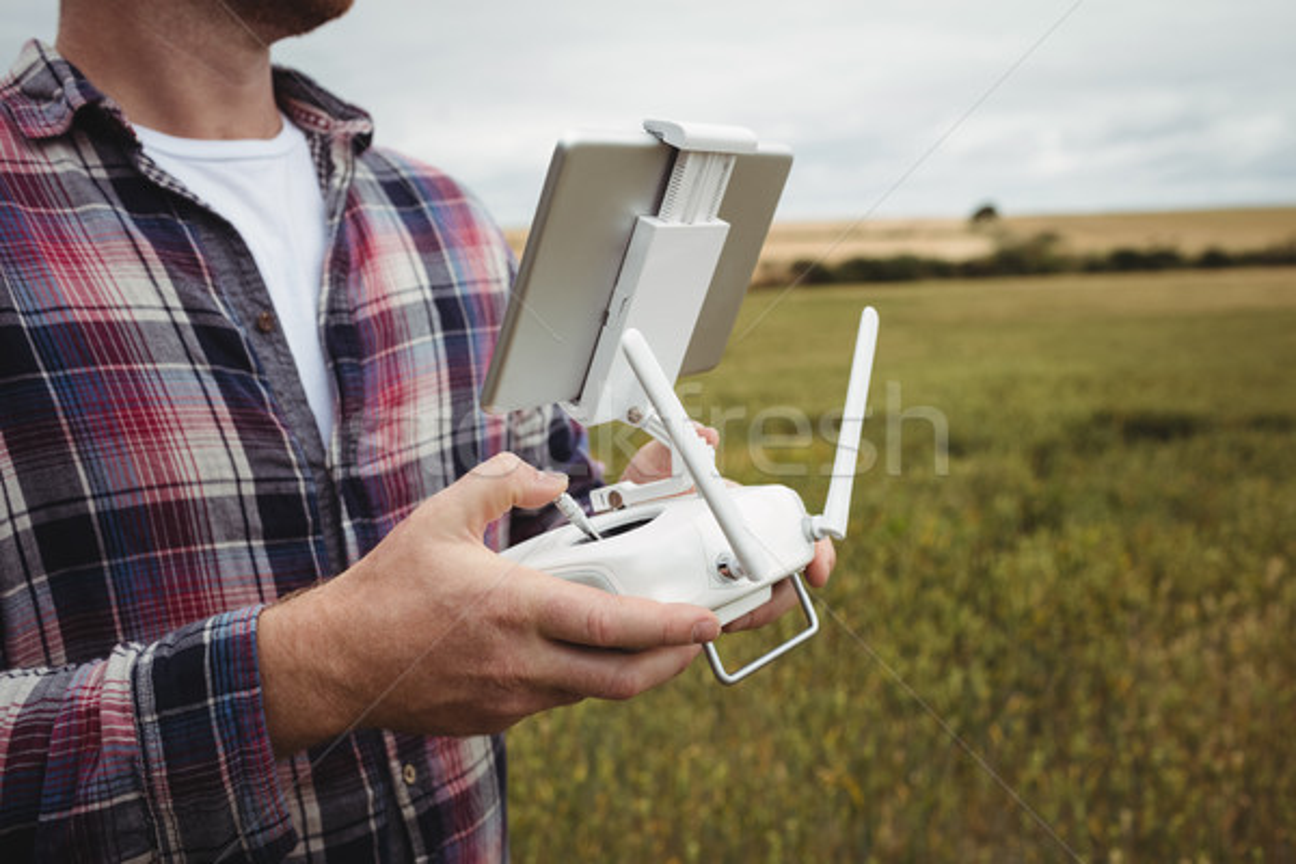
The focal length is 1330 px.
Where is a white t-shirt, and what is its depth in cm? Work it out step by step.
Position in the image: (266, 230)
Edge pixels: (227, 143), (327, 446)
Apparent size = sqrt((327 - 227)**2 + (446 - 143)**2) = 319 px
True size ~ 15.7 cm
Depth = focal length * true size / apparent size = 1330 * 15.7 / 319 = 65.5 cm
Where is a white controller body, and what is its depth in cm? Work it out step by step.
Position in the image: (679, 549)
Edge pixels: (504, 556), (813, 543)
Apparent size = sqrt((813 - 504)**2 + (556 - 543)**2) = 309 px
True size ~ 12.0 cm
Depth = focal length * true size / apparent size = 1330 * 12.0 / 309 = 51.7 cm
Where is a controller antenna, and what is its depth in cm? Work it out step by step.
Position in the image: (847, 437)
Edge pixels: (828, 536), (871, 307)
Apparent size = sqrt((871 - 828)**2 + (536 - 307)**2) = 233 px
True size ~ 10.0 cm
Depth = focal length * true size / apparent size = 1330 * 10.0 / 233 = 57.1 cm
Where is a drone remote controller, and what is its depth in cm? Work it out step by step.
Position in the image: (638, 389)
Edge pixels: (672, 126), (720, 679)
Apparent size = sqrt((720 - 672)**2 + (679 - 126)**2) = 555 px
True size ~ 22.5 cm
Depth = focal length * true size / apparent size = 1330 * 22.5 / 555 = 53.9 cm
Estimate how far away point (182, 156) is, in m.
0.642
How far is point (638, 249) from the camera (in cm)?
53.7
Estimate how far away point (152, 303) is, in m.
0.580
